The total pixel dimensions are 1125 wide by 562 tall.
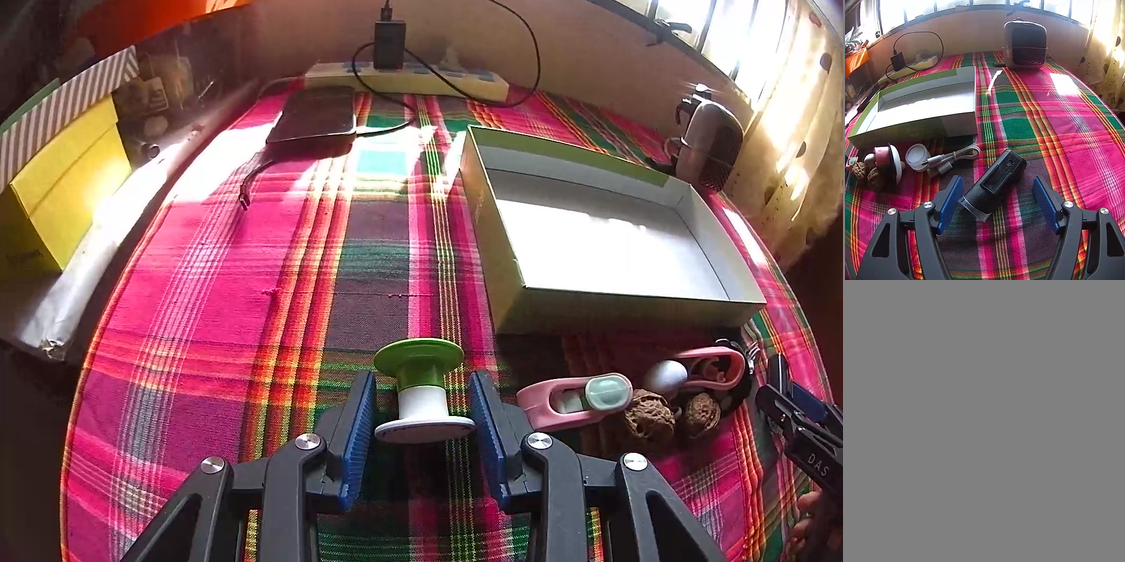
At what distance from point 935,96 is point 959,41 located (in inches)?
14.57

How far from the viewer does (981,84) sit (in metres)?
0.25

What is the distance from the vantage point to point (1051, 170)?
4.88 inches

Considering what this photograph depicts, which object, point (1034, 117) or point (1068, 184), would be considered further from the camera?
point (1034, 117)

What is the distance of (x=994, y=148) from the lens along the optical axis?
14.8cm

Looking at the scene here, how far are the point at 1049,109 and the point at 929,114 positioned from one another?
7.54 inches

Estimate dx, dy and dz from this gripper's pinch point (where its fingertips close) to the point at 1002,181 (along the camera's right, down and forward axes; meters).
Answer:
(0.002, -0.006, -0.020)

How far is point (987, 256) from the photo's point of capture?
0.08 metres

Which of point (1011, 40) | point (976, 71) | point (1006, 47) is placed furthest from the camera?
point (976, 71)

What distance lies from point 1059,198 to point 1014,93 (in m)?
0.20

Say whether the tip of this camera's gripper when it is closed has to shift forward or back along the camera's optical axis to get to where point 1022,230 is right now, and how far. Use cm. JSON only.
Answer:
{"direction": "back", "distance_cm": 3.6}

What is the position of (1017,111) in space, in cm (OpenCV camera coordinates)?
(4.6, -4.2, 18.5)

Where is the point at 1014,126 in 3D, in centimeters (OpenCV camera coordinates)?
(3.8, -1.7, 16.6)

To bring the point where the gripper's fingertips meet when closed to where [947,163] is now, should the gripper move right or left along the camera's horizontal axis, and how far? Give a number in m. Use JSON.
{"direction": "left", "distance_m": 0.052}

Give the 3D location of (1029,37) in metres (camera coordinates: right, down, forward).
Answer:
(0.097, -0.243, 0.228)

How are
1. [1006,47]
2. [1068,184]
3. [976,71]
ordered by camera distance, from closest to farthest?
[1068,184] → [1006,47] → [976,71]

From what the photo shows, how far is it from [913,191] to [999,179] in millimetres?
94

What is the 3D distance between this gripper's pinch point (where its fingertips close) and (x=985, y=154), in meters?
0.03

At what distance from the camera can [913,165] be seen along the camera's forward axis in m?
0.12

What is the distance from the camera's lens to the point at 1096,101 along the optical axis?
0.21 m

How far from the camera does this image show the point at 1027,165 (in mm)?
131

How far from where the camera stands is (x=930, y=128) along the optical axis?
149mm

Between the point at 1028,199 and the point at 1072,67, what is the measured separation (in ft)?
2.27

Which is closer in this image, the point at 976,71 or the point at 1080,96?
the point at 1080,96

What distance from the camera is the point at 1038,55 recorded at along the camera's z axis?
0.866 feet

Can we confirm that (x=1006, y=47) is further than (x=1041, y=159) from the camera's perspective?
Yes

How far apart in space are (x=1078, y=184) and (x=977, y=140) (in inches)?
4.98
